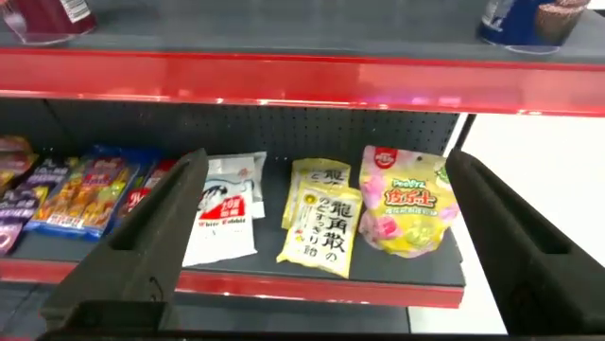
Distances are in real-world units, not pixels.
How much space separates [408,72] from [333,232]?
0.41m

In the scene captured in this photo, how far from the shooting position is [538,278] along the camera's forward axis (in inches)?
2.98

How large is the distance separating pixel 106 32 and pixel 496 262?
1.070ft

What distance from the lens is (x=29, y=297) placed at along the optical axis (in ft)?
3.23

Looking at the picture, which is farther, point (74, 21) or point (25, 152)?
point (25, 152)

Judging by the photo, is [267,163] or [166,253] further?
[267,163]

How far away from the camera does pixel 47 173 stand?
731 mm

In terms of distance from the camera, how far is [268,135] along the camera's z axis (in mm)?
717

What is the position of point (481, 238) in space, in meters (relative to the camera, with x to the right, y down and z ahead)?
(0.058, 0.022, 0.102)

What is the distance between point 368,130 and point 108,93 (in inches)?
20.84

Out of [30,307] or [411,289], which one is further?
[30,307]

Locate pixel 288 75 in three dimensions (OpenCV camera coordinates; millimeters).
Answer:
(-11, -77, 249)

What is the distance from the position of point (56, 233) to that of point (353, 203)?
599mm

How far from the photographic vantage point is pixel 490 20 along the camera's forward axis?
25.0cm

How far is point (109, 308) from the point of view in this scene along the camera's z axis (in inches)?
2.49

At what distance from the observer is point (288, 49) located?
24.8 centimetres

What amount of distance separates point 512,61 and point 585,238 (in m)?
1.42

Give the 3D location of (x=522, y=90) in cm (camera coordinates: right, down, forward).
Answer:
(17.2, -6.4, 24.5)

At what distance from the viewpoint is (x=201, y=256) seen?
22.76 inches

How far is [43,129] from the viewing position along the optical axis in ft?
2.47

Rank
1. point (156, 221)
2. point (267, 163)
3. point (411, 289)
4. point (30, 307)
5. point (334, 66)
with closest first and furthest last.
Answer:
point (156, 221), point (334, 66), point (411, 289), point (267, 163), point (30, 307)

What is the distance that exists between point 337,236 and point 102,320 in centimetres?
55.1

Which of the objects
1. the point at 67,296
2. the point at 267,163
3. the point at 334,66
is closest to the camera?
the point at 67,296
